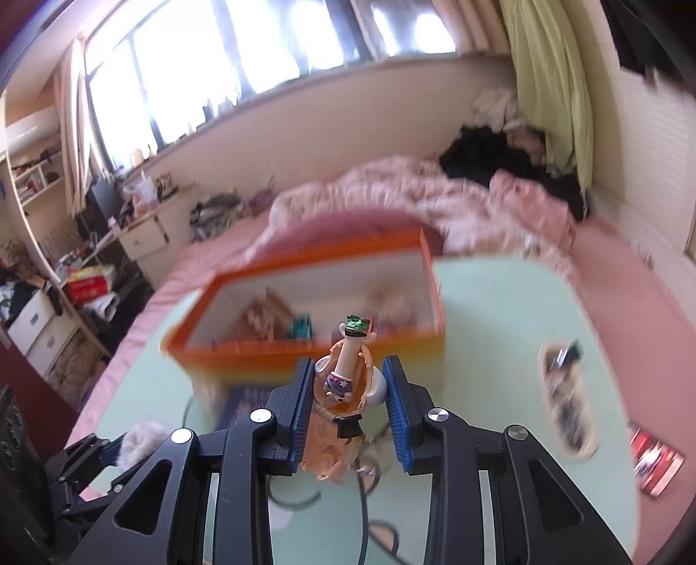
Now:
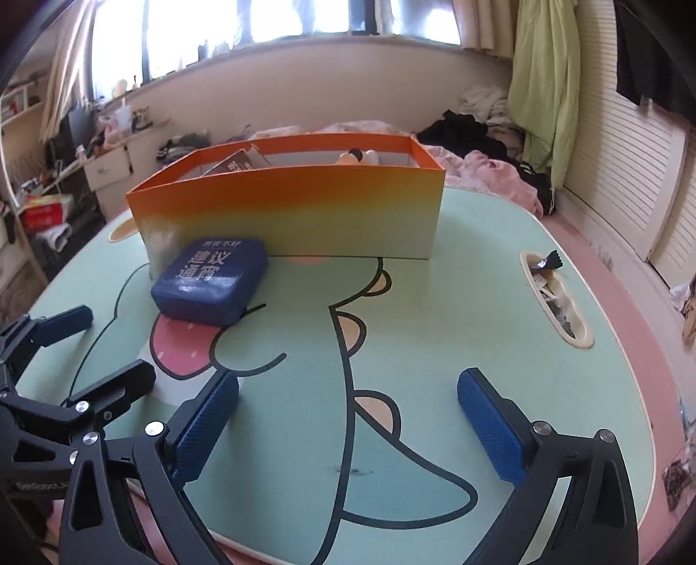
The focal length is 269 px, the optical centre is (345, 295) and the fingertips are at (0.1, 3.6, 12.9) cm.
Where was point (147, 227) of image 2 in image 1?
[193, 377]
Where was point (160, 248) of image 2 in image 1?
[208, 401]
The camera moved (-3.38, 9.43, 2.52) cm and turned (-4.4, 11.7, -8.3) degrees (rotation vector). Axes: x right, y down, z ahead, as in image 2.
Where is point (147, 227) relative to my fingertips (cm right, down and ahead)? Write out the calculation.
Same point in image 1: (193, 377)
Lens distortion: too large to triangulate
Depth by eye ≈ 18.2 cm
Right of the camera ≈ -17.3 cm
Down from the camera ≈ -6.0 cm
Offset = (right, down, depth) − fingertips = (-17.3, -6.0, 18.2) − (0.1, 3.6, 12.9) = (-17.4, -9.6, 5.3) cm
Between the fingers? no
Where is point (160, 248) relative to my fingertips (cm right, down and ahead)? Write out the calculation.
Same point in image 1: (208, 401)
Lens distortion: too large to triangulate
Depth by eye ≈ 18.5 cm
Right of the camera ≈ -15.5 cm
Down from the camera ≈ -4.0 cm
Offset = (right, down, depth) − fingertips = (-15.5, -4.0, 18.5) − (0.1, 3.6, 12.9) = (-15.6, -7.6, 5.6) cm
Between the fingers? no
